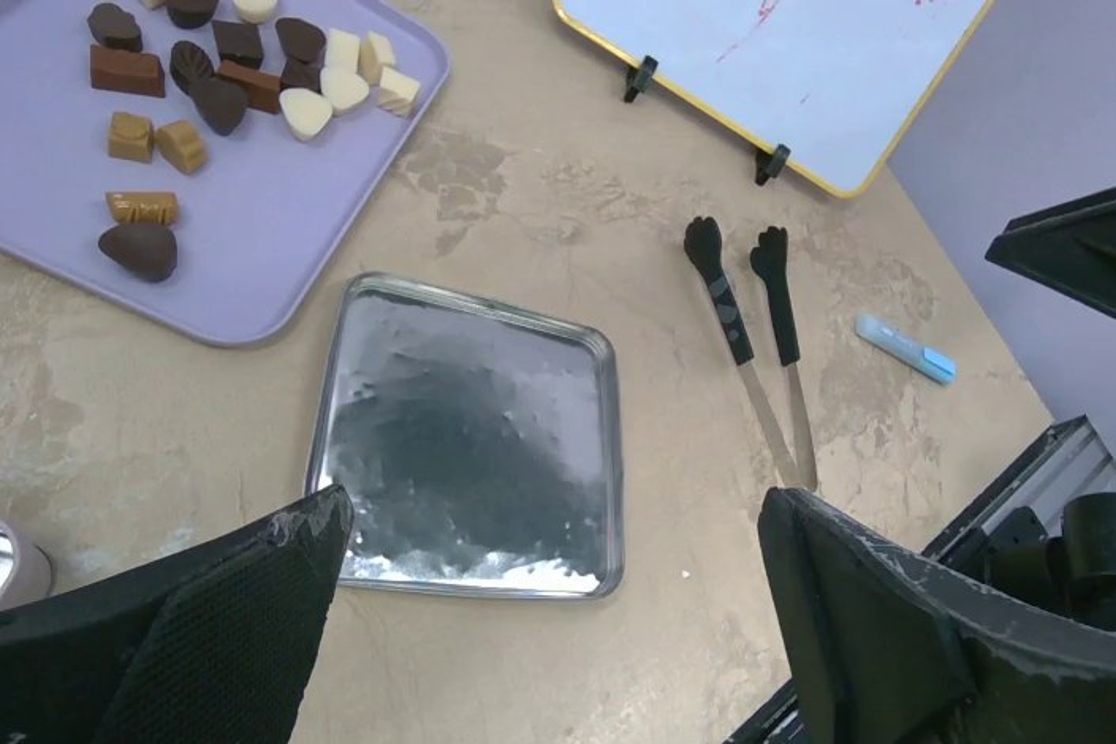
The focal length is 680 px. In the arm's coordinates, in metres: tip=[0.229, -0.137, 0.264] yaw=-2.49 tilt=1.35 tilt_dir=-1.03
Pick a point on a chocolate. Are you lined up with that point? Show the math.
Chocolate: pixel (135, 244)
Spot straight below the gripper: (375, 643)
Offset right in the picture ≈ -0.155 m
Offset up in the picture ≈ 0.182 m
Picture right, in the arm's axes = (cos(yaw), sin(yaw)) = (cos(-2.49), sin(-2.49)) = (-0.795, -0.606)
Picture up, in the arm's axes = (-sin(yaw), cos(yaw)) = (0.606, -0.795)
Move = offset right × picture right + offset up × picture up = -0.155 × (-0.795, -0.606) + 0.182 × (0.606, -0.795) = (0.234, -0.051) m
Target = tip + move = (0.229, -0.137) + (0.234, -0.051) = (0.463, -0.188) m
Length of the move = √(0.234² + (-0.051)²) = 0.239 m
Lined up (within 0.02 m)? 0.239 ≥ 0.02, so no
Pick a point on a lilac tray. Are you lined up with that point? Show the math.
Lilac tray: pixel (24, 173)
Spot straight below the gripper: (375, 643)
Offset right in the picture ≈ -0.217 m
Offset up in the picture ≈ 0.221 m
Picture right, in the arm's axes = (cos(yaw), sin(yaw)) = (cos(-2.49), sin(-2.49)) = (-0.795, -0.606)
Picture up, in the arm's axes = (-sin(yaw), cos(yaw)) = (0.606, -0.795)
Move = offset right × picture right + offset up × picture up = -0.217 × (-0.795, -0.606) + 0.221 × (0.606, -0.795) = (0.306, -0.044) m
Target = tip + move = (0.229, -0.137) + (0.306, -0.044) = (0.535, -0.181) m
Length of the move = √(0.306² + (-0.044)²) = 0.309 m
Lined up (within 0.02 m)? 0.309 ≥ 0.02, so no
